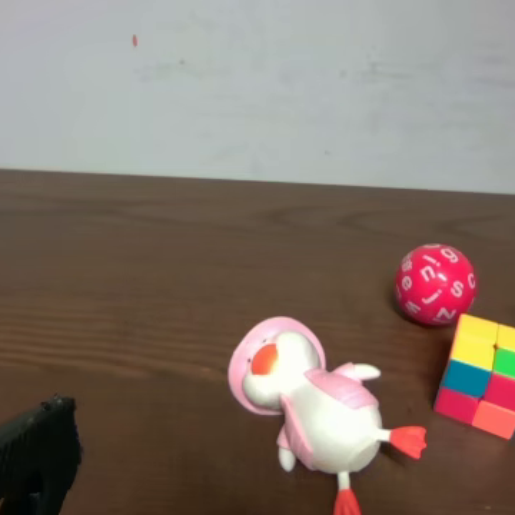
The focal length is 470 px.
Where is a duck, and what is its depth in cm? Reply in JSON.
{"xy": [334, 435], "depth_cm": 24.1}
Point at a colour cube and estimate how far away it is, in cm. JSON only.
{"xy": [485, 392], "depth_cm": 27.8}
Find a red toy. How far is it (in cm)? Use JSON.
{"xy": [435, 278], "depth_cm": 34.5}
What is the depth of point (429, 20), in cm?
50.0
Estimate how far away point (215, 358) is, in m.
0.338
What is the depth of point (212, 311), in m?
0.384
